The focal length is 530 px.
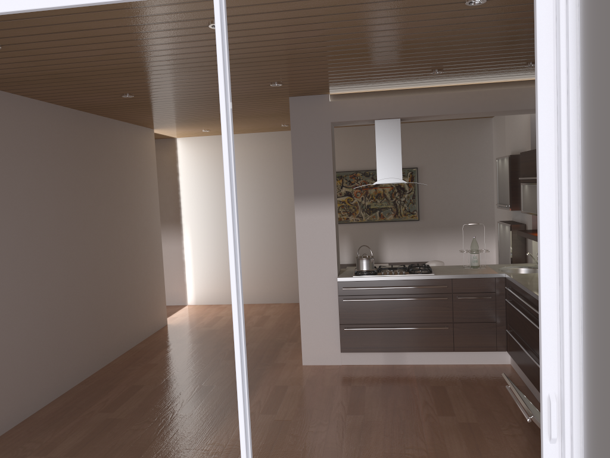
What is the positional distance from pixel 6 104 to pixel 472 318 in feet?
14.8

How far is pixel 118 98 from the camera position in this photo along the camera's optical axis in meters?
4.85

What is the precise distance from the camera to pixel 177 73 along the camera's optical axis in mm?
3942

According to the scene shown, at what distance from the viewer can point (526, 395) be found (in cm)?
439

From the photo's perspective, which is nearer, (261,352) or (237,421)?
(237,421)

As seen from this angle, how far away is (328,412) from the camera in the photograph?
423 cm

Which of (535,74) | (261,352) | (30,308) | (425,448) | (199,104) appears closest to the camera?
(535,74)

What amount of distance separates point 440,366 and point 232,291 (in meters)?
3.82

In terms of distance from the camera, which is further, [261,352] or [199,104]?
[261,352]

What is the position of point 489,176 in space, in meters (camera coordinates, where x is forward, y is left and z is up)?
(7.83, -2.73, 0.78)

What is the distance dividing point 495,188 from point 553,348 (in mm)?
6338

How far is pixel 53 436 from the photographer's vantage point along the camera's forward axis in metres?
4.05

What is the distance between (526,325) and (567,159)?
3005 mm

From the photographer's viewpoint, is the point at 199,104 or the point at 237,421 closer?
the point at 237,421

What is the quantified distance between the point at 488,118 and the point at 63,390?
6.51m

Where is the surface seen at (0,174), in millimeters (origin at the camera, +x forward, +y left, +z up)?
(4219, 2428, 435)

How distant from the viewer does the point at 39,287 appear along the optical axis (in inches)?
183

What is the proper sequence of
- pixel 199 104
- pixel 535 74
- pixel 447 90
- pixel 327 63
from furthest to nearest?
1. pixel 199 104
2. pixel 447 90
3. pixel 327 63
4. pixel 535 74

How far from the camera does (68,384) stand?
502cm

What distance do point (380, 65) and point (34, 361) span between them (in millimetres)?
3790

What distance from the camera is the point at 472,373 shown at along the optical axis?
16.2ft

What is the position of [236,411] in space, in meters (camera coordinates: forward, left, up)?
(4.35, 0.57, -1.50)

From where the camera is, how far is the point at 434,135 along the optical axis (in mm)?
7890
